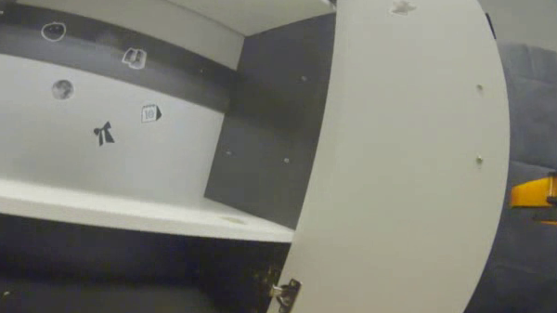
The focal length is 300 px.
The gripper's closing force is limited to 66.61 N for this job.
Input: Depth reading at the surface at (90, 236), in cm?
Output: about 44.8 cm
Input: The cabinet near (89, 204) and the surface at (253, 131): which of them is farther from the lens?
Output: the surface at (253, 131)
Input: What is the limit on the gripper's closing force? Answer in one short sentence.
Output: The closing force is limited to 66.61 N.
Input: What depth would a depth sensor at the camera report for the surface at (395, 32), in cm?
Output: about 40.5 cm
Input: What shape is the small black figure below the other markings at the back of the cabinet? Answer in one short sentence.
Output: It is shaped like a bow with two hanging tails.
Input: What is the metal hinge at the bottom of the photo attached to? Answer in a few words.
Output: The white door
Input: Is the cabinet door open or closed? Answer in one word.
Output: Open
